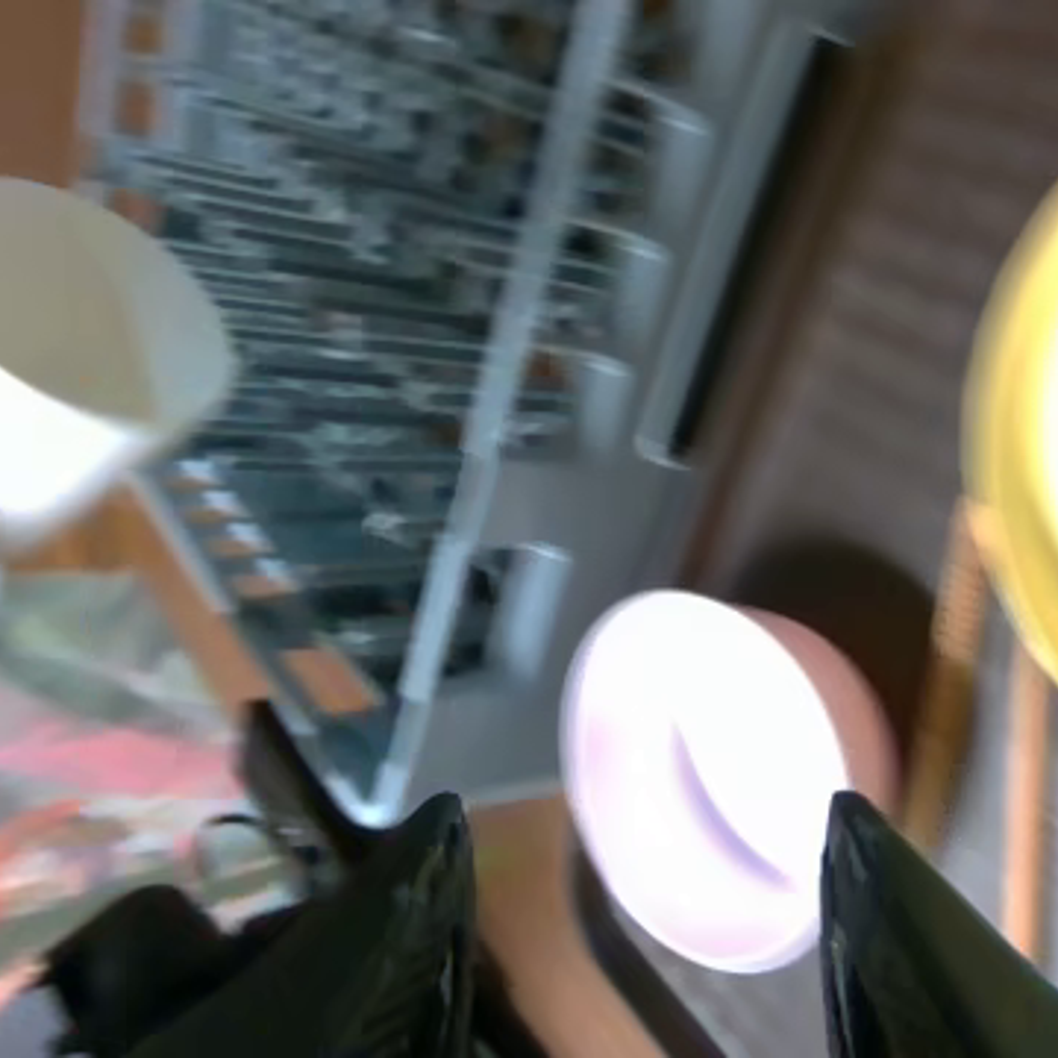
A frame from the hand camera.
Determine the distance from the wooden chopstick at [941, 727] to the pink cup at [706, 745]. About 0.097 meters
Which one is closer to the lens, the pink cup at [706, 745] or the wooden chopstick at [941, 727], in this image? The wooden chopstick
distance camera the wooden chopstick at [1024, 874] About 0.275 meters
